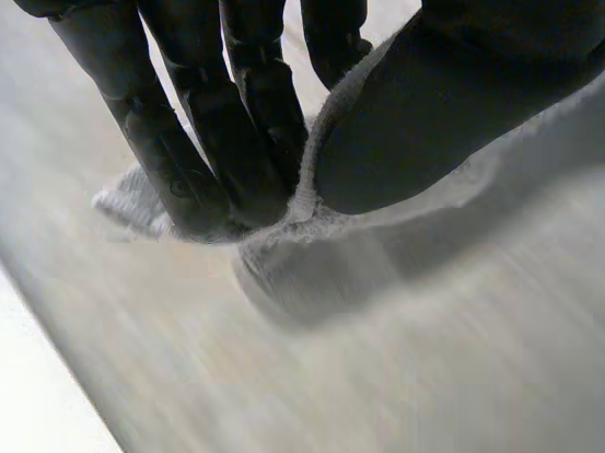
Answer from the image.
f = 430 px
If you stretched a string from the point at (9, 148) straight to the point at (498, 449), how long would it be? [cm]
~86.1 centimeters
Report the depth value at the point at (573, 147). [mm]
568 millimeters or so.
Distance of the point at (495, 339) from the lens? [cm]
Estimated at 53.1 centimeters.
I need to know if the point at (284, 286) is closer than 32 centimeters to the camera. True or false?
False.
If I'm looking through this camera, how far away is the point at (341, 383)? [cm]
Close to 55.3 centimeters.
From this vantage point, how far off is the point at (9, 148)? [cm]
Around 73.1 centimeters.
